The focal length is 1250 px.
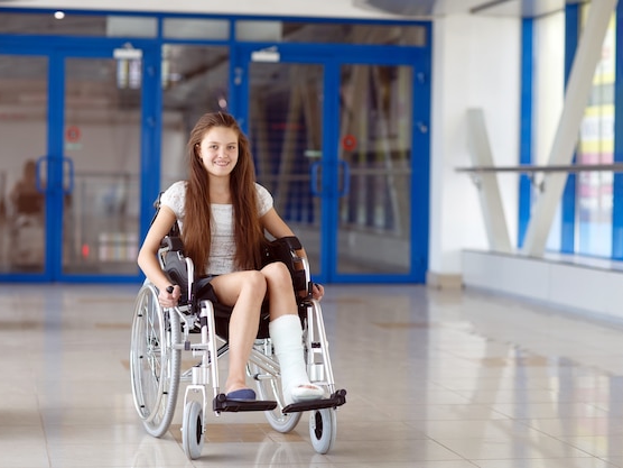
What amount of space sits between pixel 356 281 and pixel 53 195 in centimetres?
273

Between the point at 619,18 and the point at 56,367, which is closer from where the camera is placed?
the point at 56,367

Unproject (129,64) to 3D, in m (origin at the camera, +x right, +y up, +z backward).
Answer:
(-1.56, 1.45, -10.75)

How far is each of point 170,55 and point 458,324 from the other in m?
4.13

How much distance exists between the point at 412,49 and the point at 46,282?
3759mm

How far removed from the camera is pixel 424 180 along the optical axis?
438 inches

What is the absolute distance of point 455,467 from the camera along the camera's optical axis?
12.4 feet

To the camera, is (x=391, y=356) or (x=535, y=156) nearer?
(x=391, y=356)

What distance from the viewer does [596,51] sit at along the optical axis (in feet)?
30.1

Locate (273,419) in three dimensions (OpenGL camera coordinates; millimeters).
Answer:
(-131, -647, -4395)

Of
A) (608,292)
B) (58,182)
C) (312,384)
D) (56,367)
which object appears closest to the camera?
(312,384)

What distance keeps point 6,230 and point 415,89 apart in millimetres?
3752

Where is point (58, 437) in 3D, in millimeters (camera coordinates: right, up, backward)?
(-841, -675, -4180)

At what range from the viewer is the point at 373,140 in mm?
11107

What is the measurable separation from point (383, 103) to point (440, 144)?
0.65 metres

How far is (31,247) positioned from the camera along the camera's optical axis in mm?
10779

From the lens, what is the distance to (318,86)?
36.0 ft

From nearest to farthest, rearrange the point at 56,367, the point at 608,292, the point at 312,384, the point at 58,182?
the point at 312,384
the point at 56,367
the point at 608,292
the point at 58,182

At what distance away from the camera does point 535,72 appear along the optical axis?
11.0 m

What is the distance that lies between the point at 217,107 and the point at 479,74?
229 centimetres

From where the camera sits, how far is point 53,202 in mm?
10770

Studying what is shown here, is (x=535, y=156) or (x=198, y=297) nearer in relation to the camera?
(x=198, y=297)

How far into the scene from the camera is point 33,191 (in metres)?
10.8
